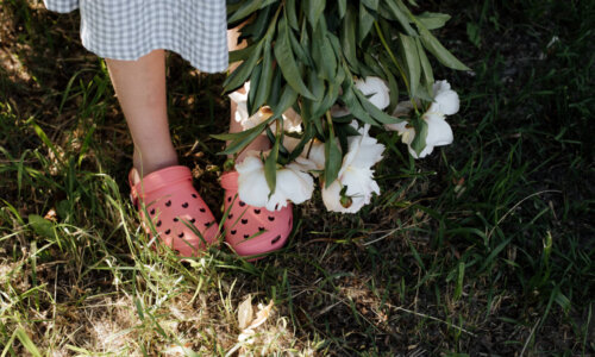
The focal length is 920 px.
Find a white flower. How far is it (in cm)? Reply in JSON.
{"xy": [355, 175], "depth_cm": 133.6}
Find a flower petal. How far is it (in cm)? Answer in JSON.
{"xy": [252, 180], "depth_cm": 134.4}
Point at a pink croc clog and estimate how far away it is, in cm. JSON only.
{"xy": [174, 210], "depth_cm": 154.6}
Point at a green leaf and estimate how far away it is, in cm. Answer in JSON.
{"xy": [289, 61], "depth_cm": 119.2}
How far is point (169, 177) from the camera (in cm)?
154.9
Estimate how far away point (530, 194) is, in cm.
164.8
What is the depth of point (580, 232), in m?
1.619
